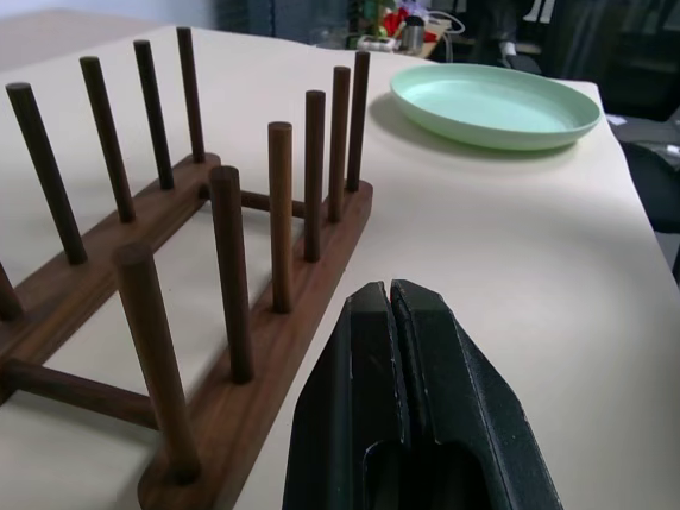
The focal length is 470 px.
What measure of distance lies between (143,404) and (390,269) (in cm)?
13.8

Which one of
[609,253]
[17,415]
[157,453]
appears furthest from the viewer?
[609,253]

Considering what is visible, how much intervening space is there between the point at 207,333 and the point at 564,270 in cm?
19.5

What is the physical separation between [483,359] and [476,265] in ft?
0.641

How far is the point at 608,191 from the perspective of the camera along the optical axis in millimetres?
348

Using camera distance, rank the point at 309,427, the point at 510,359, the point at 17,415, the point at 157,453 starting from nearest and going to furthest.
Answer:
1. the point at 309,427
2. the point at 157,453
3. the point at 17,415
4. the point at 510,359

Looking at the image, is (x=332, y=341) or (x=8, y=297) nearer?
(x=332, y=341)

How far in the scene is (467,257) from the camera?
267mm

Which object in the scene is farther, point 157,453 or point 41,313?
point 41,313

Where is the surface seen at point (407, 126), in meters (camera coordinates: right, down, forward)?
(0.061, -0.116, 0.423)

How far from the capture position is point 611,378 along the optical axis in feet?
0.659

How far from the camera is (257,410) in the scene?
159 mm

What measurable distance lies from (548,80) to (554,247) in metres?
0.297

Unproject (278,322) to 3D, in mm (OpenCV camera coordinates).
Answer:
(-25, 28, 192)

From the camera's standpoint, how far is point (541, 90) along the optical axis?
19.67 inches

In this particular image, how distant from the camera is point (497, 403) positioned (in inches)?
2.63

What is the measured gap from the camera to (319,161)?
20.0 cm

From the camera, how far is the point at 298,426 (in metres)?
0.066

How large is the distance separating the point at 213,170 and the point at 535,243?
8.68 inches

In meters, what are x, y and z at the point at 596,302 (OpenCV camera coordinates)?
(0.134, 0.025, 0.242)

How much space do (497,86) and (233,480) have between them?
1.660ft

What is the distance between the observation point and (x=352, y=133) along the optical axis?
0.268 m

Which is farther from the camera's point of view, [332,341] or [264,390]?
[264,390]
